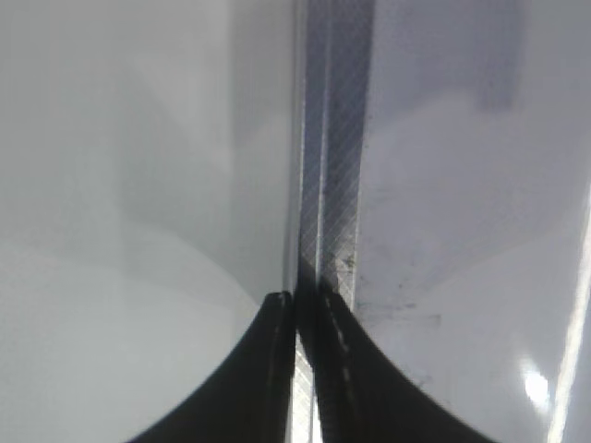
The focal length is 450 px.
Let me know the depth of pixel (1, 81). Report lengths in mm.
106
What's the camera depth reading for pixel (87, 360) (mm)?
127
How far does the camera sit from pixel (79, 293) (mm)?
122
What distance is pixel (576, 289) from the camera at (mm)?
130
